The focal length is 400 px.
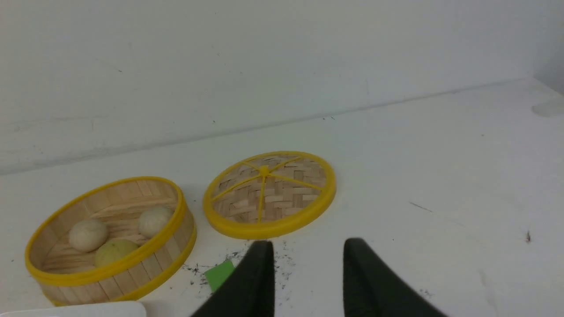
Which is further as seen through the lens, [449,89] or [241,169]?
[449,89]

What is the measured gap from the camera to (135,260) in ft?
1.642

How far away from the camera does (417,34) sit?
785 mm

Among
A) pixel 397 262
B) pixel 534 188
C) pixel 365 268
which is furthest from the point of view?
pixel 534 188

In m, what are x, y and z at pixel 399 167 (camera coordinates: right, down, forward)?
(0.179, 0.004, 0.653)

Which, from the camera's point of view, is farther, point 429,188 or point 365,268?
point 429,188

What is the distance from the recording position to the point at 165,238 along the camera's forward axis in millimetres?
529

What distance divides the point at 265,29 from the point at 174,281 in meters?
0.500

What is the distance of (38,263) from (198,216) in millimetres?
227

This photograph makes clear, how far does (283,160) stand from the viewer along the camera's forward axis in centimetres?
69.2

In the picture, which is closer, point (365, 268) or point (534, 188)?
point (365, 268)

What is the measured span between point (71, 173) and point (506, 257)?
85.2cm

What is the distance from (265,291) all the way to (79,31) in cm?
85.6

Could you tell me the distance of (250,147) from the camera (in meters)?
0.823

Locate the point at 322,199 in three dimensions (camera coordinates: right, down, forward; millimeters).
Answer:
(48, 50, 596)

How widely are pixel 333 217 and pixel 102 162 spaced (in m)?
0.588

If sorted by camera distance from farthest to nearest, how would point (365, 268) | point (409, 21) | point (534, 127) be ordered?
1. point (409, 21)
2. point (534, 127)
3. point (365, 268)

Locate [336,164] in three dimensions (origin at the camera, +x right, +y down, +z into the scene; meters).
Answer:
(0.081, -0.001, 0.700)

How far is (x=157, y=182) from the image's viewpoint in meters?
0.658

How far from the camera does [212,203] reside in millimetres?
642

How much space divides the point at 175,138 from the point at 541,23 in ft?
2.591

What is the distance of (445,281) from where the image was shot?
1.481 ft

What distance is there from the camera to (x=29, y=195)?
83.7 cm
